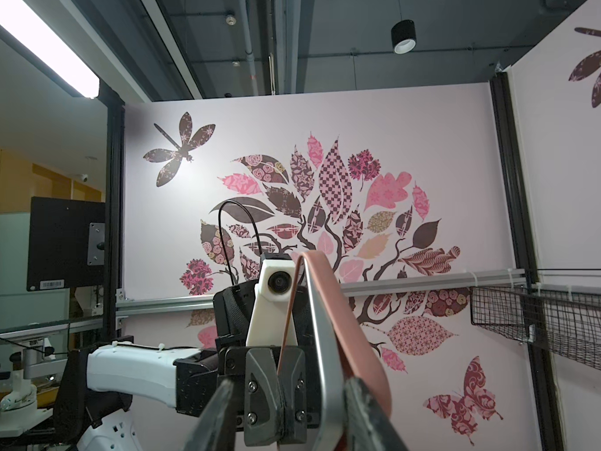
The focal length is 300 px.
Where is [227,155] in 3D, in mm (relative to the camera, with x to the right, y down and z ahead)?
(-198, -174, 781)

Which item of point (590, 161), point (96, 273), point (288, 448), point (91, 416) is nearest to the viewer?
point (288, 448)

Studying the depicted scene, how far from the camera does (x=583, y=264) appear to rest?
0.637m

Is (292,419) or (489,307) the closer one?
(292,419)

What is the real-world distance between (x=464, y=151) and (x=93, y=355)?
910mm

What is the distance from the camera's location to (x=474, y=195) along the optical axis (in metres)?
0.798

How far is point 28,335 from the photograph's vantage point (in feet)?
2.212

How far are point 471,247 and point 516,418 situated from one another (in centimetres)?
39.4

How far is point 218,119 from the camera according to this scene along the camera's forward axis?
31.24 inches

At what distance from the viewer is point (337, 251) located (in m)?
0.762

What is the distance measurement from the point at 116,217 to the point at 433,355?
853 millimetres

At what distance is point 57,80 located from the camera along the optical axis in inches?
22.47

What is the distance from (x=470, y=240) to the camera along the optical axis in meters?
0.782

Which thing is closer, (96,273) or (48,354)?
(48,354)

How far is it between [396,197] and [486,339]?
398 millimetres

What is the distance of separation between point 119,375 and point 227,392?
40.5cm

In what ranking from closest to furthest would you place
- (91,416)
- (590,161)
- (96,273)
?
1. (91,416)
2. (590,161)
3. (96,273)

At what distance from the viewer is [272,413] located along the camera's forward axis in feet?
0.619

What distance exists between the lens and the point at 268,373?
218 millimetres

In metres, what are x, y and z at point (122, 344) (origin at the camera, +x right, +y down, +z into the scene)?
(-0.272, 0.169, 0.438)

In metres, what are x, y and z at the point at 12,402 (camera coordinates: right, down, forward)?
(-0.980, 0.563, 0.958)

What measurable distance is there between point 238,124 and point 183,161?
0.568 feet

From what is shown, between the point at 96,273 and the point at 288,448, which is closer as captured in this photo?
the point at 288,448
